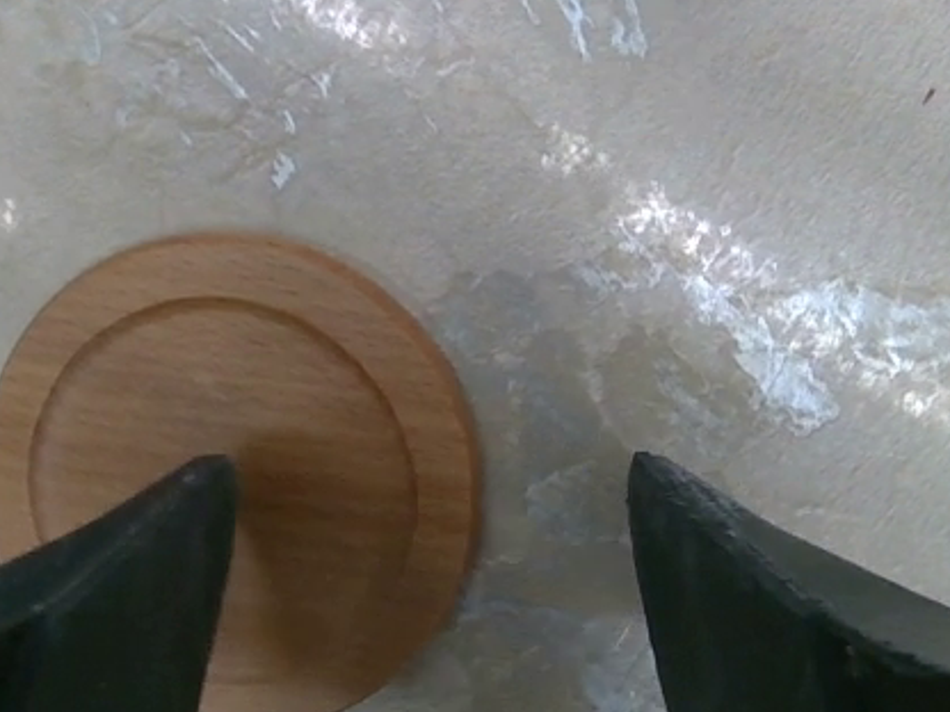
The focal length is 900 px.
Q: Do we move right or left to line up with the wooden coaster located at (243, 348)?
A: Left
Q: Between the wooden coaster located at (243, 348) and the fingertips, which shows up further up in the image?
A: The wooden coaster located at (243, 348)
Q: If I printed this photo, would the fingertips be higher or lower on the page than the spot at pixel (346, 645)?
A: Higher
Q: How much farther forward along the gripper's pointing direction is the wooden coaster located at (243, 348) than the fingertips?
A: About 19 mm
